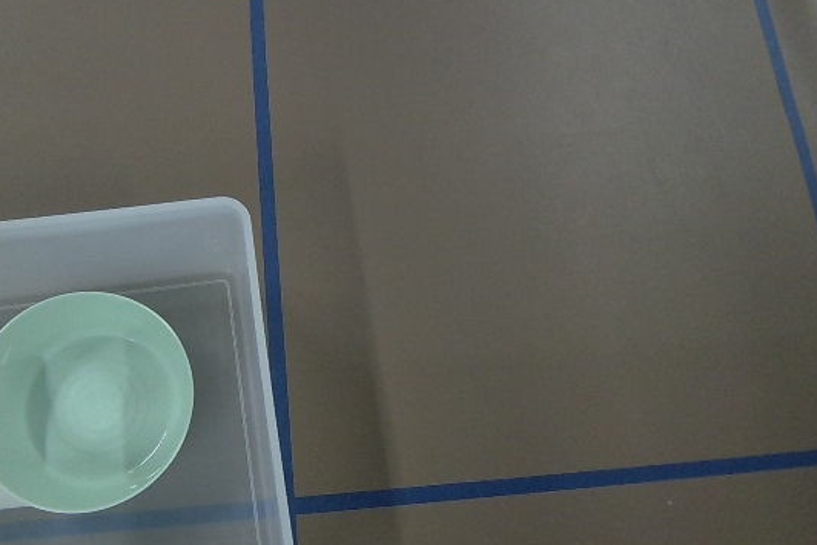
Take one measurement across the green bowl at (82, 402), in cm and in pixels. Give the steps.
True size ≈ 12.3 cm
Edge pixels: (80, 292), (80, 513)
Apparent size = 513 - 292 = 221 px
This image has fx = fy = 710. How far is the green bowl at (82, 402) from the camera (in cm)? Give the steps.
Distance = focal length * true size / apparent size = 710 * 12.3 / 221 = 39.5 cm
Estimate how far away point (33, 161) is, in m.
0.47
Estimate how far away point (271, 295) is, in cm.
46.2
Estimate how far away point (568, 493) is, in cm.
44.6
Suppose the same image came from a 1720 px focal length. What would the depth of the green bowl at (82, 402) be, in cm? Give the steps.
Distance = focal length * true size / apparent size = 1720 * 12.3 / 221 = 95.7 cm
